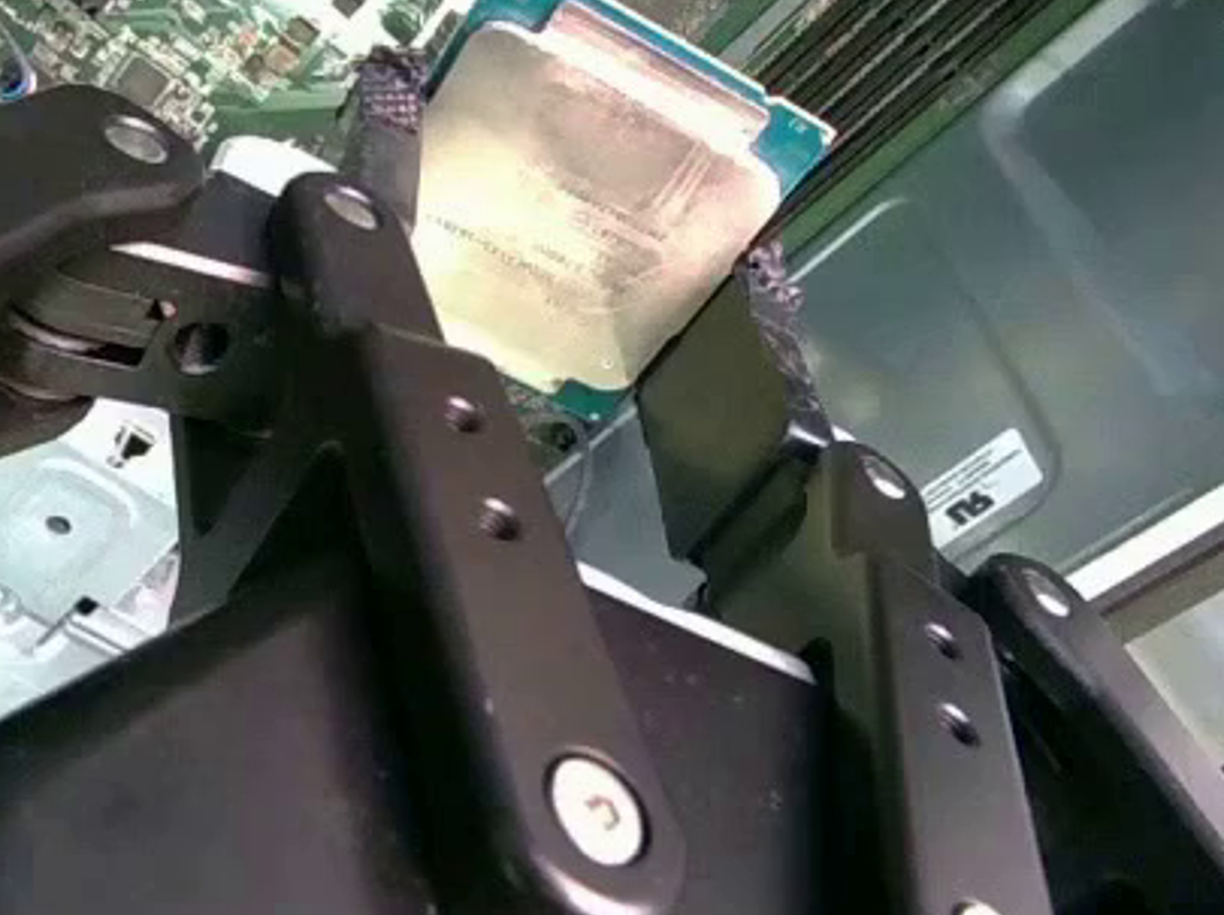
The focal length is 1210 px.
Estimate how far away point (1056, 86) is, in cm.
29.0
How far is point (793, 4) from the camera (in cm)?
28.9
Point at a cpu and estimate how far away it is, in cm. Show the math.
Pixel: (587, 197)
Edge pixels: (425, 105), (719, 278)
Span in pixels = √((719 − 425)² + (278 − 105)²) = 341 px
Actual span ≈ 4.2 cm
Distance from the camera = focal length × actual span ÷ span in pixels = 1210 × 4.2 ÷ 341 = 14.9 cm
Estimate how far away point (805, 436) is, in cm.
12.7
